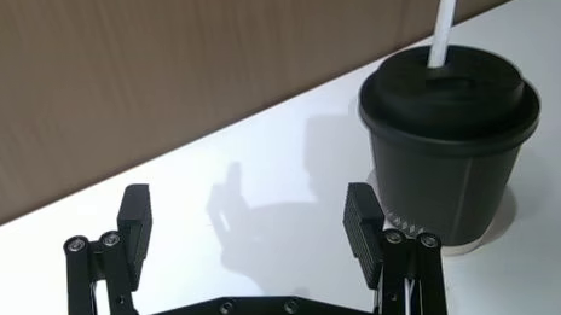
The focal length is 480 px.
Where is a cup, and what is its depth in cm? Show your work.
Pixel: (447, 126)
Edges: (359, 100), (511, 172)
Span in the image = √((511 − 359)² + (172 − 100)²) = 168 px
Physical span ≈ 7.7 cm
Distance from the camera = focal length × physical span ÷ span in the image = 480 × 7.7 ÷ 168 = 22.0 cm
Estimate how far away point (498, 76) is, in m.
0.216
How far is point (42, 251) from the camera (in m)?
0.295
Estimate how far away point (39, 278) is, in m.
0.275
